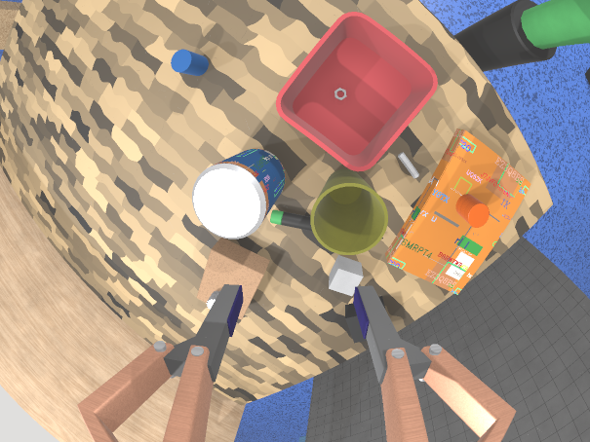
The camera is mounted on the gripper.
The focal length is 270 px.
Q1. Is the can at x=238, y=193 nearer than 40cm to the camera or not?
[1] No [2] Yes
A1. [2] Yes

Q2. Looking at this photo, would you say the cylinder at x=472, y=210 is nearer to the camera than the spot at x=357, y=202?
[1] No [2] Yes
A2. [2] Yes

Q3. what depth is the box at x=232, y=271 at
[1] 58.8cm [2] 35.1cm [3] 98.4cm
A3. [2] 35.1cm

Q4. Find which of the bin at x=367, y=85 and the cube at x=345, y=276 lies farther from the camera.
[1] the cube [2] the bin
A4. [1] the cube

Q5. Which is the more distant of the cup at x=348, y=214 and the spot at x=587, y=150?
[1] the spot at x=587, y=150 [2] the cup at x=348, y=214
A5. [1] the spot at x=587, y=150

Q6. The nut at x=341, y=90 — depth?
[1] 59.1cm [2] 27.3cm
A6. [2] 27.3cm

Q7. which of the spot at x=24, y=100 and the spot at x=512, y=24 does the camera see from farther away
[1] the spot at x=24, y=100 [2] the spot at x=512, y=24
A7. [1] the spot at x=24, y=100

Q8. Let me check the distance from the can at x=238, y=193 to the nut at x=341, y=90.
[1] 37.7cm [2] 56.8cm [3] 25.0cm [4] 16.6cm
A8. [4] 16.6cm

